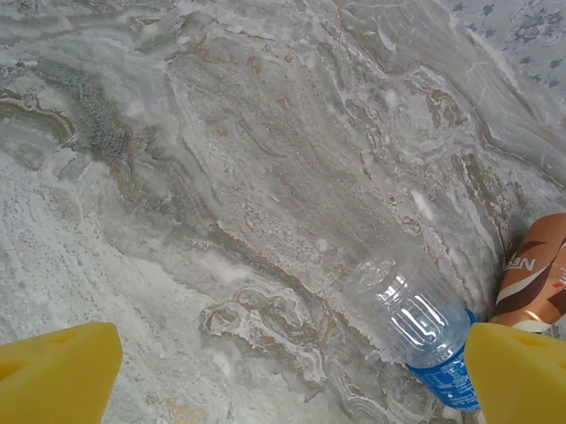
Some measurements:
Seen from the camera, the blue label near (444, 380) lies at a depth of 23.8 centimetres.
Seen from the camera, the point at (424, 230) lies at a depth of 32.2 centimetres.
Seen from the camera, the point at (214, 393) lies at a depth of 23.0 centimetres.
